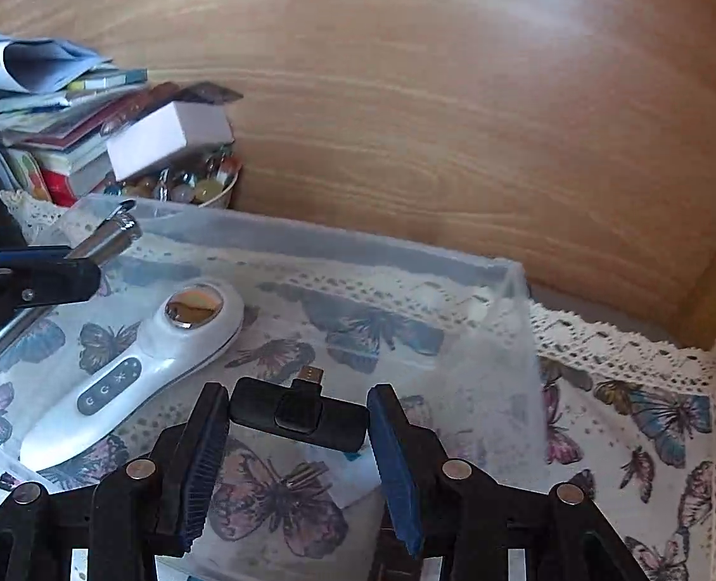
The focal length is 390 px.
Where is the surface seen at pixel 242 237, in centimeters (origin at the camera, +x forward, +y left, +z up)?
(22.8, 6.9, 3.2)

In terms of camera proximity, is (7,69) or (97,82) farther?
(97,82)

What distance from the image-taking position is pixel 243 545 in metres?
0.14

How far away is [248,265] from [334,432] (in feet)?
0.55

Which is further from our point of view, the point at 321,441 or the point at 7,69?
the point at 7,69

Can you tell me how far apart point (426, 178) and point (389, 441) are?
0.23 metres

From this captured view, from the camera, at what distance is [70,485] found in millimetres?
139

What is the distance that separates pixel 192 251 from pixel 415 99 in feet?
0.62

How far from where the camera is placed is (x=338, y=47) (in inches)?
9.22

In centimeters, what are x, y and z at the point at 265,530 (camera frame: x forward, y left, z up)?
(14.8, 3.8, -10.8)

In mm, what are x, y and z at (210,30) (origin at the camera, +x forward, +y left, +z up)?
(237, 105, 204)

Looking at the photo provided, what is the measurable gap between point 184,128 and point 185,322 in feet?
0.45

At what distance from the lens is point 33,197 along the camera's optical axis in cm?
22.2

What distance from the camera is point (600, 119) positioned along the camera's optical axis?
217 mm

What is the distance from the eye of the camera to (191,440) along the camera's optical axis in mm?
79

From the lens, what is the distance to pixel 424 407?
0.681ft

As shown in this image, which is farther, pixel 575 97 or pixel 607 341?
pixel 607 341

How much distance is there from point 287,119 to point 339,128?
0.138 feet

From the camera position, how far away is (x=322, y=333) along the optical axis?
0.23 m

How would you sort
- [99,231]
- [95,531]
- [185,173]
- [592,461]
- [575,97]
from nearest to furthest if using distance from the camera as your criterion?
[95,531]
[99,231]
[592,461]
[575,97]
[185,173]

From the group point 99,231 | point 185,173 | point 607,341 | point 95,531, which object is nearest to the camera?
point 95,531

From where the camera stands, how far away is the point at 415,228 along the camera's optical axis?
316 mm

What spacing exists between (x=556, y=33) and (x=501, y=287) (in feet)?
0.57
